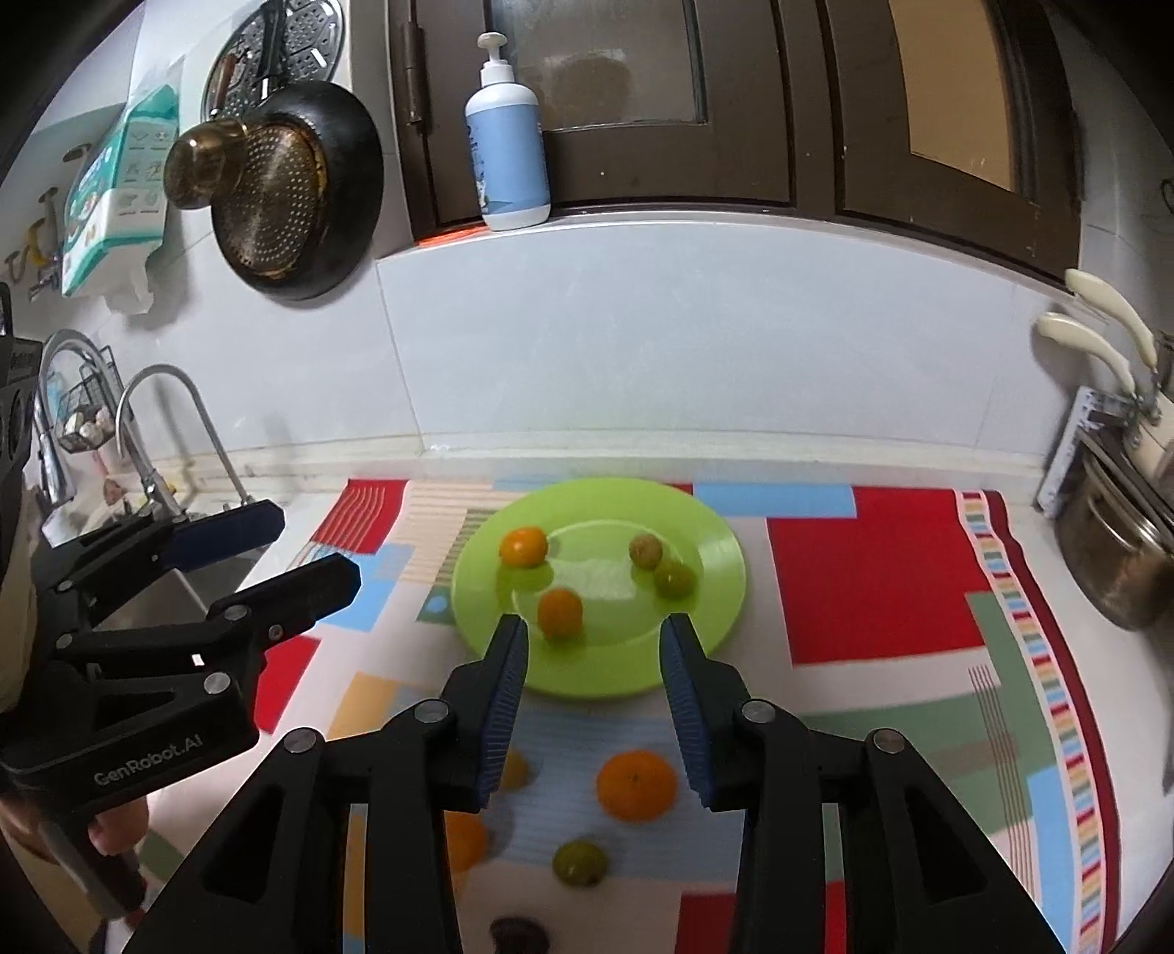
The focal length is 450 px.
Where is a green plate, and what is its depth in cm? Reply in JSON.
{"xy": [588, 521], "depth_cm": 39.0}
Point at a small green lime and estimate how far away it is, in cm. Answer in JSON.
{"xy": [580, 862], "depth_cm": 16.6}
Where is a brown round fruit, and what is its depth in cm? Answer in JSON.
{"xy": [646, 551], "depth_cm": 33.4}
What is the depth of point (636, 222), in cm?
29.3
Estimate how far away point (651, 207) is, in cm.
33.2
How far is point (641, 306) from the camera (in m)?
0.334
